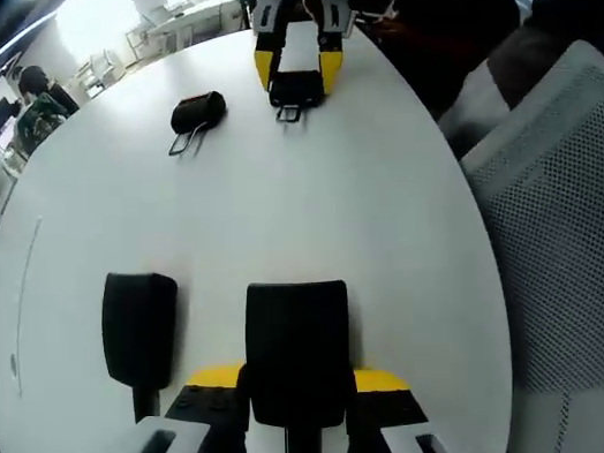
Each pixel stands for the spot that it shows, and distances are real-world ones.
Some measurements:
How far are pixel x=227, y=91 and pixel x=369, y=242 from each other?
Roughly 0.224 metres.
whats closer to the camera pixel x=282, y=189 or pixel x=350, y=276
That's pixel x=350, y=276.
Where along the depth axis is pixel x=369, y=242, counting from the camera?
0.144 metres, roughly.
